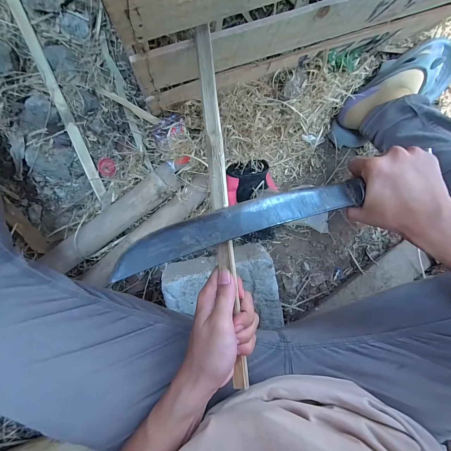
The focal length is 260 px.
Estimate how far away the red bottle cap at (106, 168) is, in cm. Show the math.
Edge pixels: (106, 157), (106, 177)
True size ≈ 4.0 cm
Apparent size = 177 - 157 = 20 px
Distance from the camera = focal length * true size / apparent size = 260 * 4.0 / 20 = 52.0 cm
